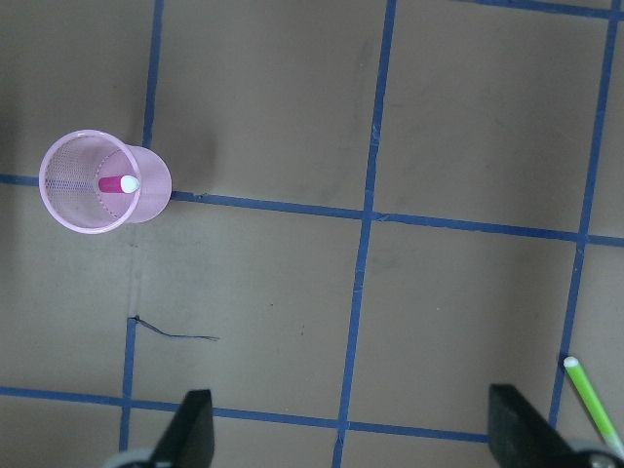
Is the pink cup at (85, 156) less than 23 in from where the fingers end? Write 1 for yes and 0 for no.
1
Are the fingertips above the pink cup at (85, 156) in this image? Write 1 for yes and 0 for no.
0
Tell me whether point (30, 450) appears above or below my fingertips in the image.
below
